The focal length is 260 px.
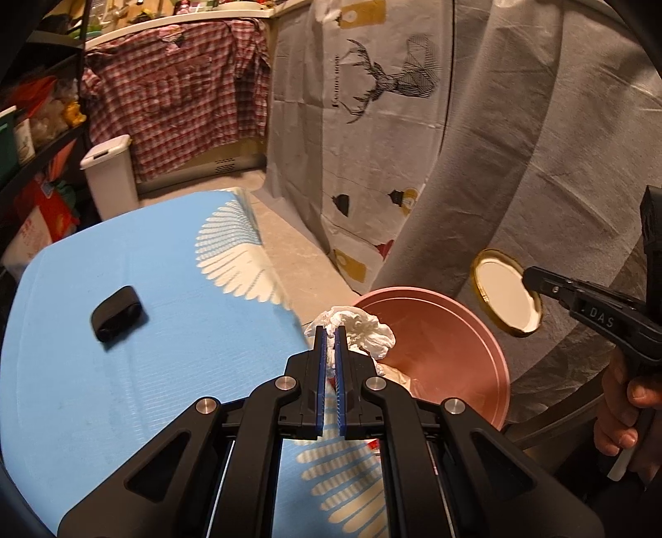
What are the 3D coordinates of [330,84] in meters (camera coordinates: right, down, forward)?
(-0.003, -0.400, 0.446)

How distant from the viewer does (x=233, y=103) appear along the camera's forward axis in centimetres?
84.9

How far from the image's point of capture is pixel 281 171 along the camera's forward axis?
0.94 metres

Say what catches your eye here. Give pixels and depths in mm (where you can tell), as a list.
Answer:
- crumpled white tissue [364, 331]: 134 mm
- small black case [116, 319]: 180 mm
- blue table [124, 373]: 168 mm
- white bin [110, 178]

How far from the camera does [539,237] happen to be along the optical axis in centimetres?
25.6

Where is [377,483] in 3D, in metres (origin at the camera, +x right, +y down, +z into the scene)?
(0.035, 0.163, 0.140)

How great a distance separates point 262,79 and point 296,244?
0.74 metres

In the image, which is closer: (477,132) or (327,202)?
(477,132)

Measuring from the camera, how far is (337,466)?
0.15 metres

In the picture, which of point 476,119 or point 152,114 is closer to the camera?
point 476,119

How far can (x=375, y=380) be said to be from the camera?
7.8 centimetres

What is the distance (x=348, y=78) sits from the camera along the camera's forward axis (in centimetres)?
39.9

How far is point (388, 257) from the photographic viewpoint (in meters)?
0.46

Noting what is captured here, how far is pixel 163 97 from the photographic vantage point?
0.67m

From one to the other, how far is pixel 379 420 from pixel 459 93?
413mm

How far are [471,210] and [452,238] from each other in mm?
55

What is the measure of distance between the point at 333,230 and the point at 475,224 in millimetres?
404

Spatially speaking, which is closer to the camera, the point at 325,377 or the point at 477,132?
the point at 325,377
